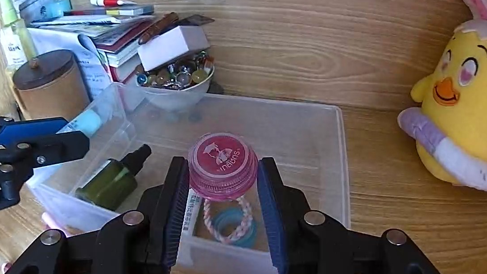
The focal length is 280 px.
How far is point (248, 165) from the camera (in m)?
0.120
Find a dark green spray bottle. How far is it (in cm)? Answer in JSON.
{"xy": [112, 181], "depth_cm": 23.2}
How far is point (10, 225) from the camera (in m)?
0.224
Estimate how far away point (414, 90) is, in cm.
30.5
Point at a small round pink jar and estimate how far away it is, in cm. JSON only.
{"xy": [223, 164], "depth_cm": 12.1}
